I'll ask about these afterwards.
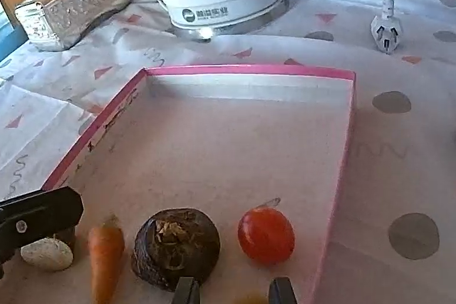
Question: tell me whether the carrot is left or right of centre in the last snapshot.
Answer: left

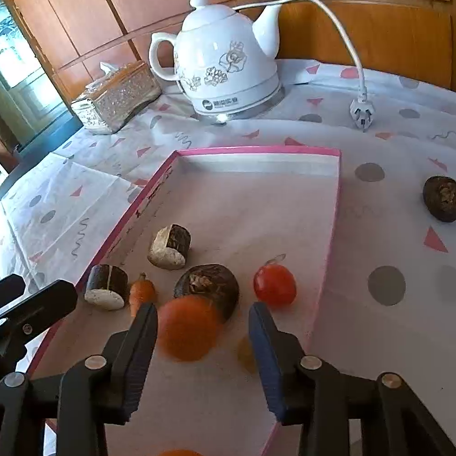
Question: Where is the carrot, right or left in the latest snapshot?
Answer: left

